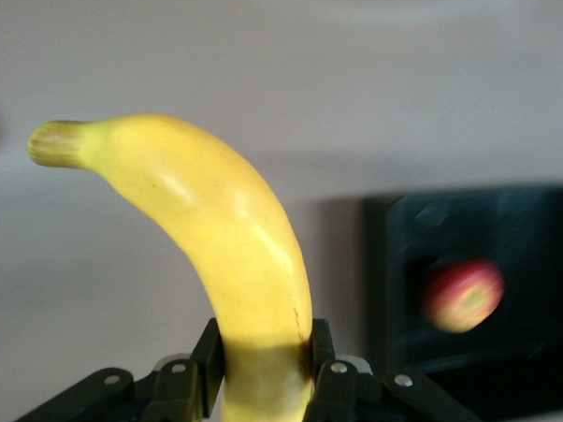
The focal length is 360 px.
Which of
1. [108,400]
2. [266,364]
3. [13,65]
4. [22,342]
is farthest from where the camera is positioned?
[22,342]

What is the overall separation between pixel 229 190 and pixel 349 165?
0.295 metres

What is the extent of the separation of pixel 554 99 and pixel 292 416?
0.480 meters

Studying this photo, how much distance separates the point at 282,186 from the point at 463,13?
277 mm

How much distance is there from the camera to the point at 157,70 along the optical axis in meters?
0.355

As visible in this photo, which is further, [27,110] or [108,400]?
[27,110]

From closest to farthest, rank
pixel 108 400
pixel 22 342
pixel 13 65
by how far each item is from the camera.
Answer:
pixel 108 400, pixel 13 65, pixel 22 342

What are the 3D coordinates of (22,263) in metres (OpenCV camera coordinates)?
(-0.253, 0.051, 0.357)

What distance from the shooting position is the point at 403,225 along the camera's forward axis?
41.1 cm

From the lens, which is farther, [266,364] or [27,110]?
[27,110]

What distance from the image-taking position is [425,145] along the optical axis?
1.332ft

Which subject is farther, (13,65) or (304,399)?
(13,65)

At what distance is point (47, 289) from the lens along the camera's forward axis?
364mm

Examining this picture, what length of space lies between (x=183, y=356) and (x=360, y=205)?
11.91 inches

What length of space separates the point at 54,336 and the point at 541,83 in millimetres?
607

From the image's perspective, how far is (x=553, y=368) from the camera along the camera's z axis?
425 millimetres

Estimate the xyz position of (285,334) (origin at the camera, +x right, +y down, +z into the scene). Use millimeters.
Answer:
(2, 45, 132)

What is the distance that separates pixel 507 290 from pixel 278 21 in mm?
413

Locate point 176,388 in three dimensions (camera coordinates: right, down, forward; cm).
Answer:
(-3.1, 5.2, 10.5)

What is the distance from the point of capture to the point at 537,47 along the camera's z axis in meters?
0.413

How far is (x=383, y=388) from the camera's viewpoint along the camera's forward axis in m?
0.111

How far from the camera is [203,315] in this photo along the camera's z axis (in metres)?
0.391

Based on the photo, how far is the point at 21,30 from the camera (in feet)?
1.097
